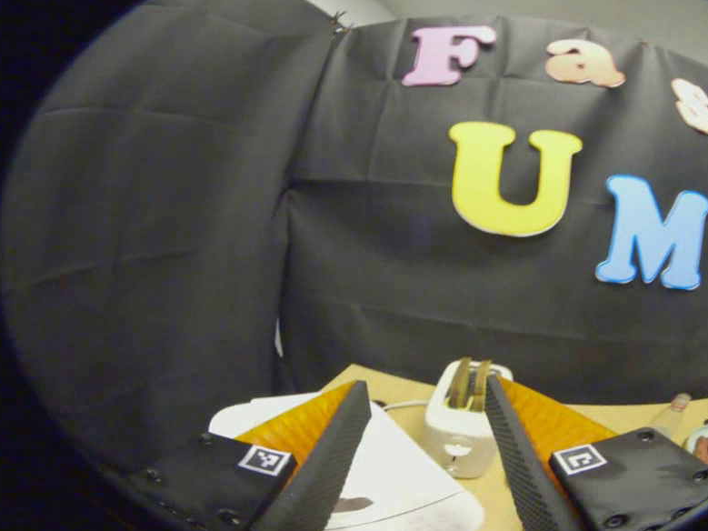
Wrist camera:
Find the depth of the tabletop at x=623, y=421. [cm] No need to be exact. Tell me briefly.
Close to 41 cm.
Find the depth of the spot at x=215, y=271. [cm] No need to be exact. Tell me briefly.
Close to 77 cm.
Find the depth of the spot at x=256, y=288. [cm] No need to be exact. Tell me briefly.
Close to 88 cm.
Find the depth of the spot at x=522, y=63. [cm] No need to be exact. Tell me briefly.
Close to 56 cm.
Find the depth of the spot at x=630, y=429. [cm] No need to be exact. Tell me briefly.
Close to 36 cm.
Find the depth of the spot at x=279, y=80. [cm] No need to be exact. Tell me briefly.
Close to 76 cm.
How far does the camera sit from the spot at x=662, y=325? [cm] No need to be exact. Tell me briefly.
The spot at x=662, y=325 sits about 43 cm away.
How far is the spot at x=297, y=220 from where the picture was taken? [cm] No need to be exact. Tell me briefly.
About 95 cm from the camera.
